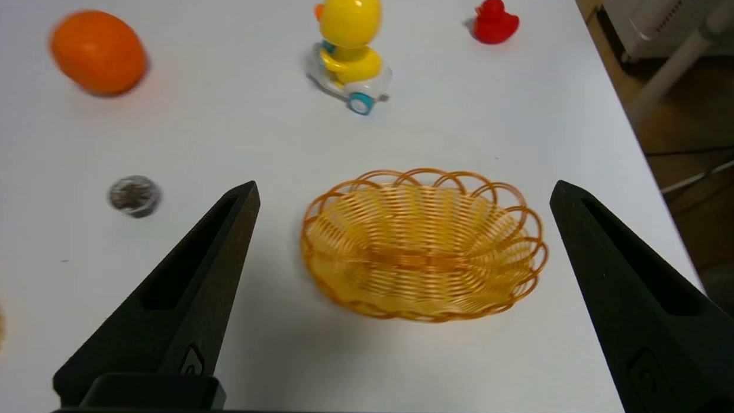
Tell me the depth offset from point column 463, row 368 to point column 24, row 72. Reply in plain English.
Relative to the camera, point column 24, row 72 is deeper than point column 463, row 368 by 12.1 centimeters.

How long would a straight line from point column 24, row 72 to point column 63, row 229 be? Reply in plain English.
Going straight from point column 24, row 72 to point column 63, row 229 covers 20.6 centimeters.

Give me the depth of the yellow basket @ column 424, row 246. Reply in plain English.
The z-distance from the camera to the yellow basket @ column 424, row 246 is 31.3 centimeters.

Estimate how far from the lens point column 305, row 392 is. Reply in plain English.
Judging by eye, point column 305, row 392 is 28.3 centimeters from the camera.

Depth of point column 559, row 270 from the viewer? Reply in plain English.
Seen from the camera, point column 559, row 270 lies at a depth of 32.7 centimeters.

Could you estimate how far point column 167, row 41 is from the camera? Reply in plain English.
Relative to the camera, point column 167, row 41 sits at a depth of 43.6 centimeters.

